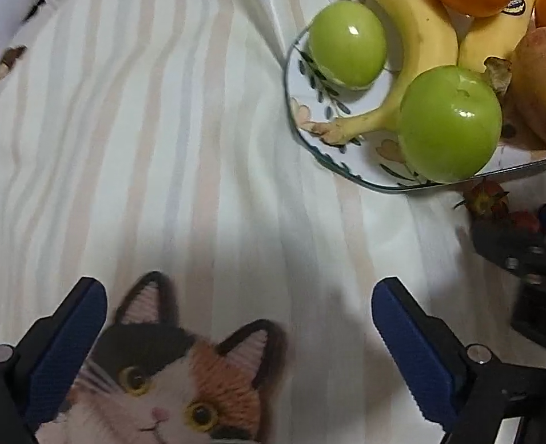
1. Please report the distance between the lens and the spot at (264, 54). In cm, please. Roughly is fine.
approximately 23 cm
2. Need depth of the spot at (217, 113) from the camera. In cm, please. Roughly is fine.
approximately 22 cm
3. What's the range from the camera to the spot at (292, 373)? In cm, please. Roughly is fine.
approximately 16 cm
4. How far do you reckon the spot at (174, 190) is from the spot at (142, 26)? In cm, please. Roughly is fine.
approximately 18 cm
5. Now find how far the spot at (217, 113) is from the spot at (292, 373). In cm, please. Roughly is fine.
approximately 16 cm
